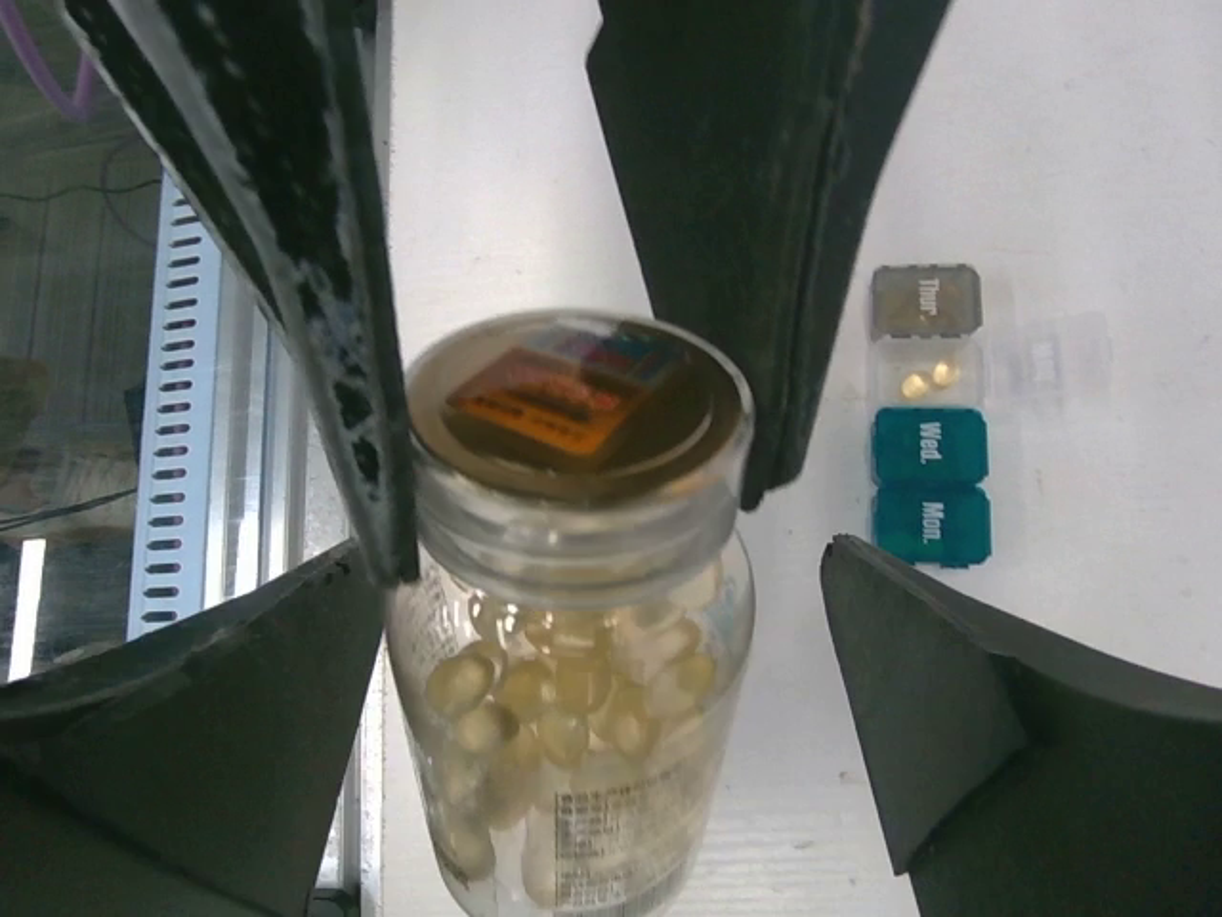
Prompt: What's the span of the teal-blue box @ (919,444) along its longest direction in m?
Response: At full length, the teal-blue box @ (919,444) measures close to 0.041 m.

